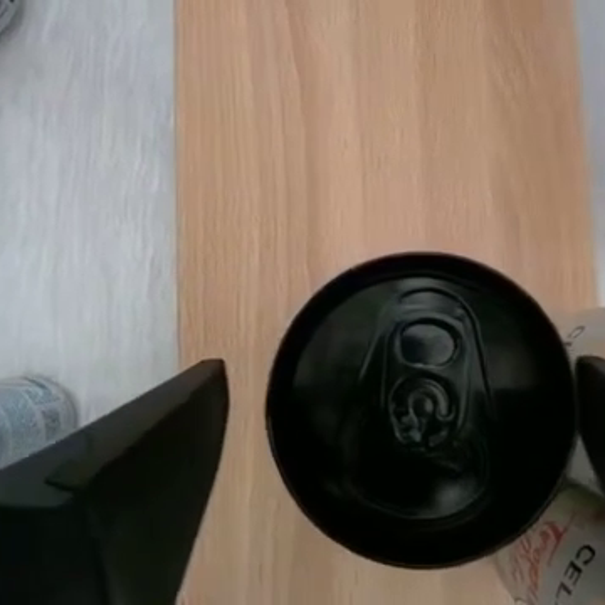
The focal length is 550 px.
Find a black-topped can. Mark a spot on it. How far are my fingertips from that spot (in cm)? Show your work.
Where the fingertips would meet: at (403, 394), depth ≈ 10.9 cm
Black-topped can: at (420, 402), depth ≈ 10.1 cm
Ahead = object depth - fingertip depth = 10.1 - 10.9 = -0.8 cm
Right of the fingertips ≈ 0.2 cm
Down from the fingertips ≈ 0.0 cm
Total distance = sqrt(ahead^2 + right^2 + down^2) = sqrt((-0.8)^2 + 0.2^2 + 0.0^2) = 0.8 cm
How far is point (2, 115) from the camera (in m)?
0.300
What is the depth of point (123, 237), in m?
0.296
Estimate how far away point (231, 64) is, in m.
0.259
